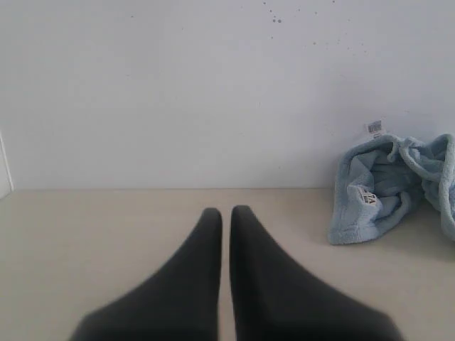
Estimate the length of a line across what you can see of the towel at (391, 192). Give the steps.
True size ≈ 14.3 cm
Edges: (391, 135), (391, 228)
Apparent size = 228 − 135 = 93 px
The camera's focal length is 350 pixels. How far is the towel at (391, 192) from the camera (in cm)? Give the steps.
Distance = focal length × true size ÷ apparent size = 350 × 14.3 ÷ 93 = 53.8 cm
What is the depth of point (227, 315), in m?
0.394
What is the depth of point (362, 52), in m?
0.607
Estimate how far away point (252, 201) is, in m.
0.655
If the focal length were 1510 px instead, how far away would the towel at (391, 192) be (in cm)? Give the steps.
Distance = focal length × true size ÷ apparent size = 1510 × 14.3 ÷ 93 = 232.2 cm
